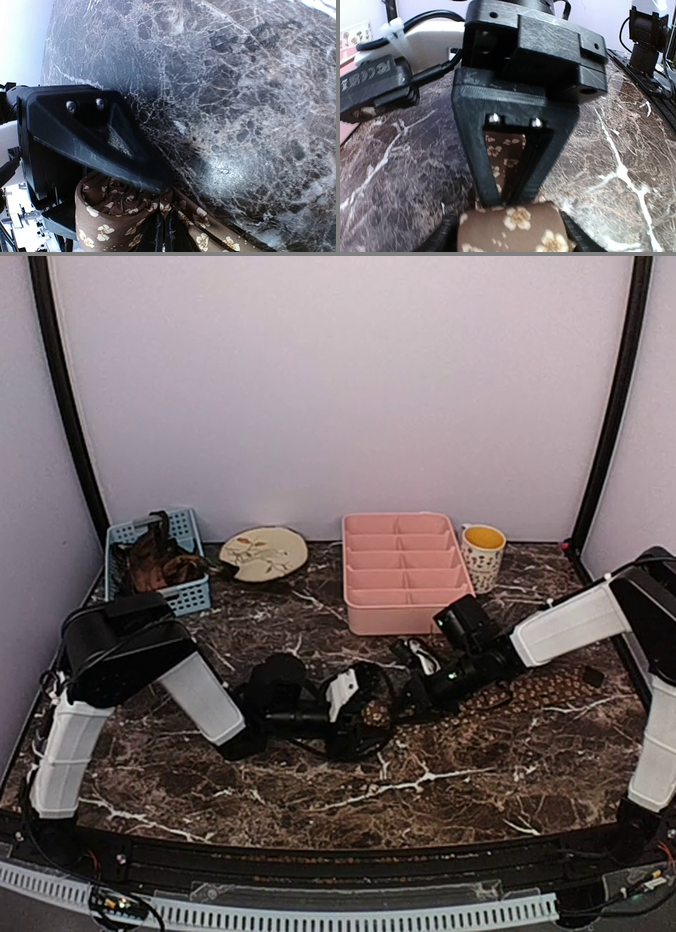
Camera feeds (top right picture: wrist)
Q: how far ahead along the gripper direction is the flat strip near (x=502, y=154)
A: 2.2 inches
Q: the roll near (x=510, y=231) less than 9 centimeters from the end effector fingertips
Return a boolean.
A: True
